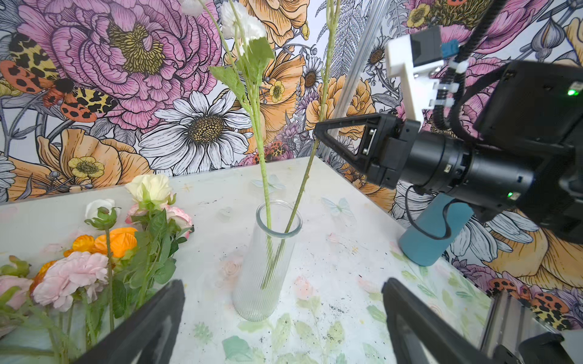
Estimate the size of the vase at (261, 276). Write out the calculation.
True size ≈ 20.9 cm
Edges: (249, 320), (284, 201)
Apparent size = √((284 - 249)² + (320 - 201)²) = 124 px
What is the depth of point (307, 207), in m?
0.65
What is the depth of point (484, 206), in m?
0.21
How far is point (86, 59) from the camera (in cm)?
39.3
